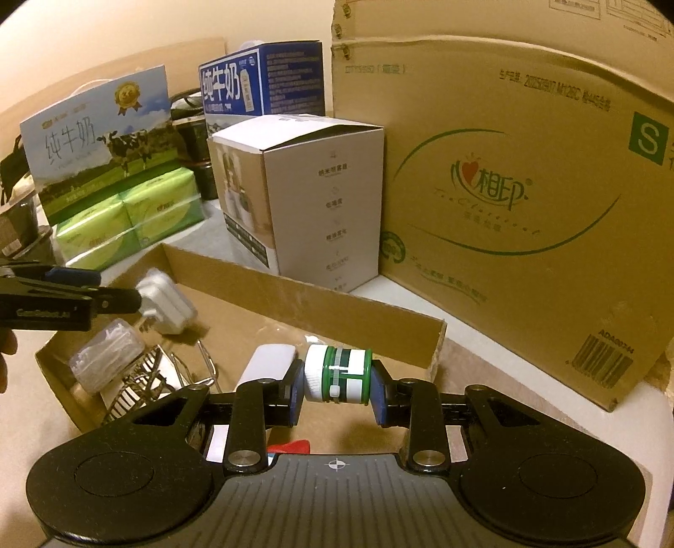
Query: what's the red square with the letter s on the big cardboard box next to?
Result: the square with the s is actually green, and it's near the upper right of the box, by some printed text.
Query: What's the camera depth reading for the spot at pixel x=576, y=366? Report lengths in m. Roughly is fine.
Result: 0.23
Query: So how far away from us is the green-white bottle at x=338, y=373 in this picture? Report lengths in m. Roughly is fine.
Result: 0.13
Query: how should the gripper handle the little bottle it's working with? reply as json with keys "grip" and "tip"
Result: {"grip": "gentle but firm, from both sides", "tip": "don't squeeze too hard and keep it steady while moving"}
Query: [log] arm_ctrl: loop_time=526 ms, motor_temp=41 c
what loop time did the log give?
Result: the log gave a loop time of 526 ms.
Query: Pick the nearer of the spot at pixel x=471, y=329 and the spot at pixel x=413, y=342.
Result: spot at pixel x=413, y=342
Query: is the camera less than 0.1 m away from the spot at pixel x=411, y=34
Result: no
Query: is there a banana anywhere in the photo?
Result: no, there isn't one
